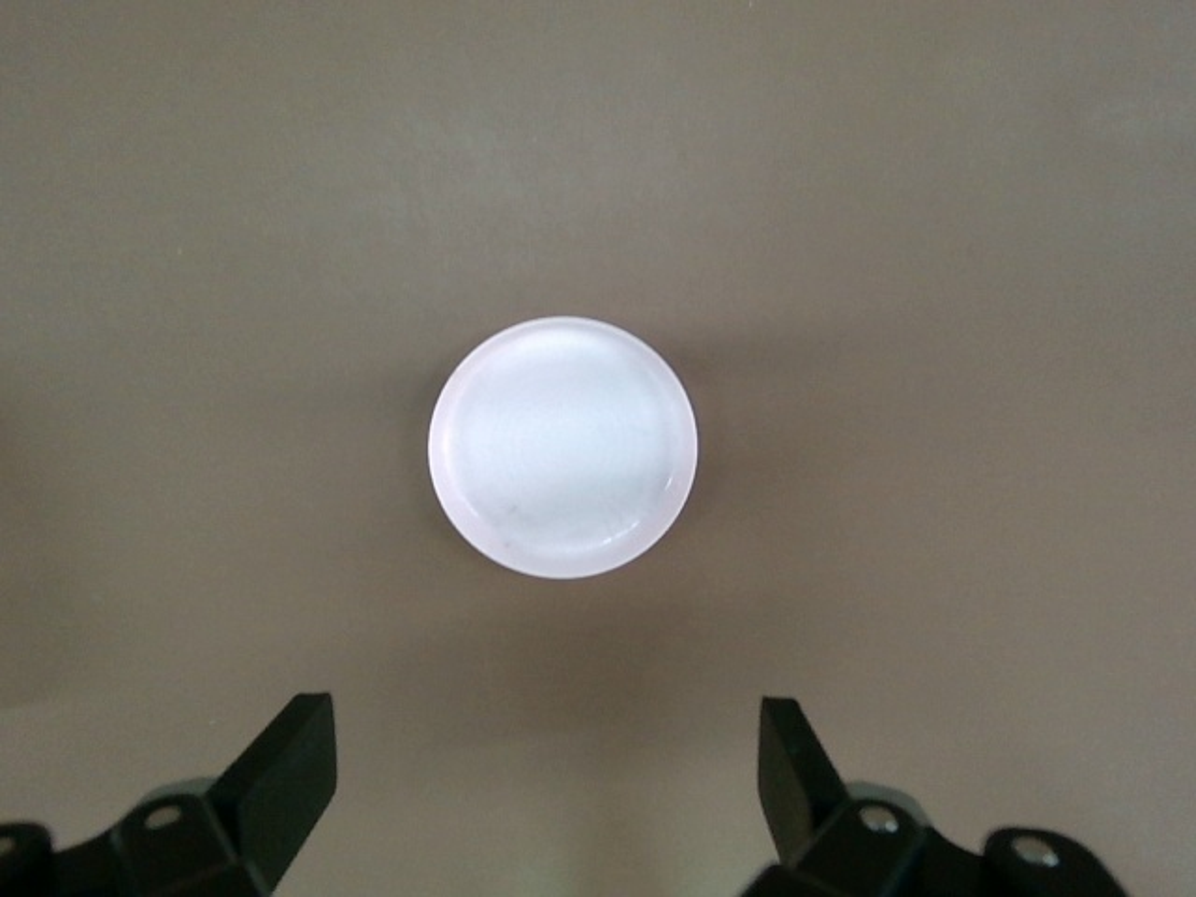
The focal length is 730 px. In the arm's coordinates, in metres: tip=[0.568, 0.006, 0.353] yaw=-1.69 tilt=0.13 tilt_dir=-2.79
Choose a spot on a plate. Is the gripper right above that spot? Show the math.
Plate: at (563, 434)
Where the gripper would land: (551, 421)
Gap right in the picture: about 0.008 m
Gap up in the picture: about -0.010 m
Picture right, in the arm's axes = (cos(yaw), sin(yaw)) = (cos(-1.69), sin(-1.69)) = (-0.119, -0.993)
Picture up, in the arm's axes = (-sin(yaw), cos(yaw)) = (0.993, -0.119)
Move = gap right * picture right + gap up * picture up = 0.008 * (-0.119, -0.993) + (-0.010) * (0.993, -0.119) = (-0.011, -0.007) m
Target = tip + move = (0.568, 0.006) + (-0.011, -0.007) = (0.557, -0.001) m
Distance to move = sqrt((-0.011)^2 + (-0.007)^2) = 0.013 m
Lined up (within 0.02 m)? 0.013 < 0.02, so yes
